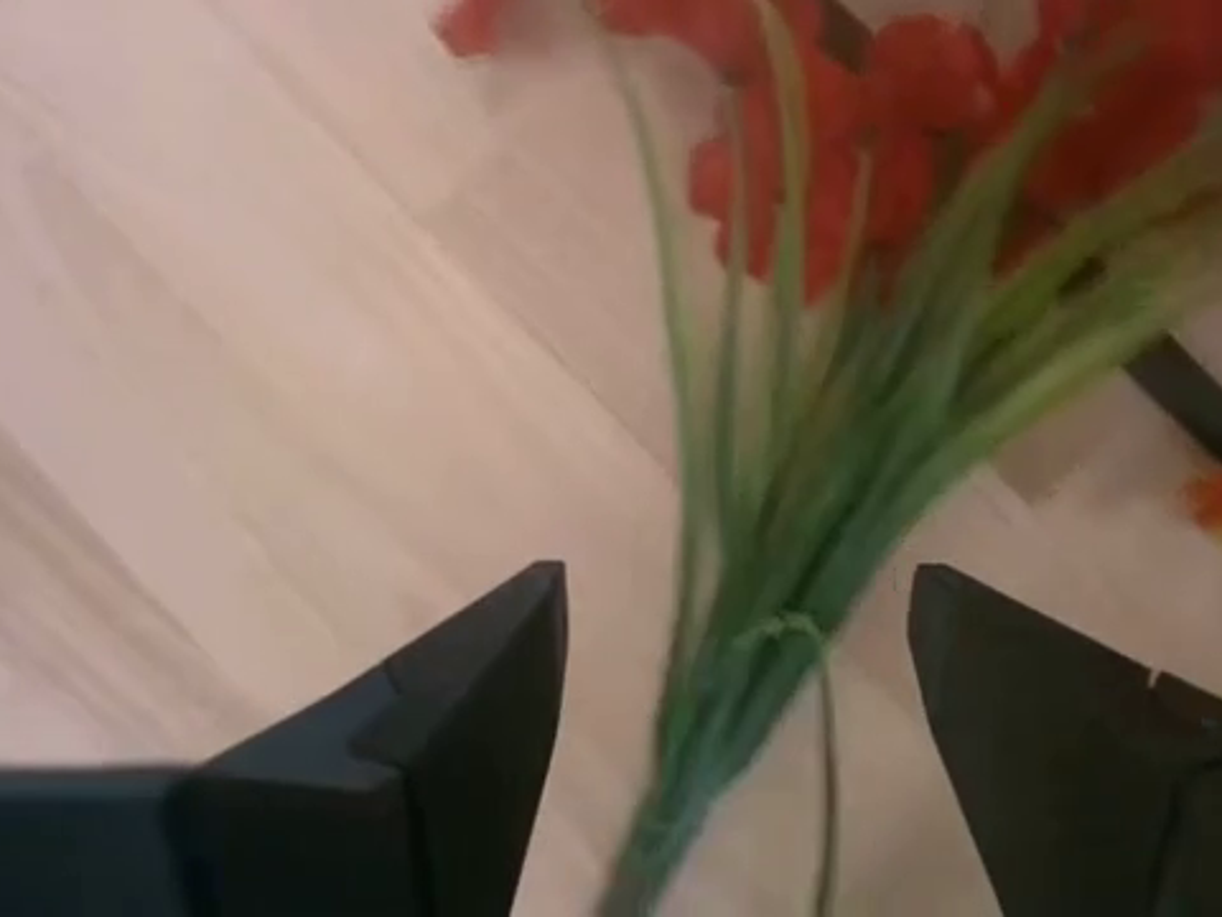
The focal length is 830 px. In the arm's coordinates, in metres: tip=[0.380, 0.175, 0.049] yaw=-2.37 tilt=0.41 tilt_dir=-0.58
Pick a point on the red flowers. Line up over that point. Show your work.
Red flowers: pixel (849, 329)
Where the gripper would land: (749, 563)
Gap right in the image ≈ 0.019 m
Gap up in the image ≈ 0.044 m
Image right, in the arm's axes = (cos(yaw), sin(yaw)) = (cos(-2.37), sin(-2.37)) = (-0.717, -0.697)
Image up, in the arm's axes = (-sin(yaw), cos(yaw)) = (0.697, -0.717)
Move = gap right × image right + gap up × image up = 0.019 × (-0.717, -0.697) + 0.044 × (0.697, -0.717) = (0.017, -0.045) m
Target = tip + move = (0.380, 0.175) + (0.017, -0.045) = (0.397, 0.130) m
Distance to move = √(0.017² + (-0.045)²) = 0.048 m
Lined up to begin with (within 0.02 m)? 0.048 ≥ 0.02, so no
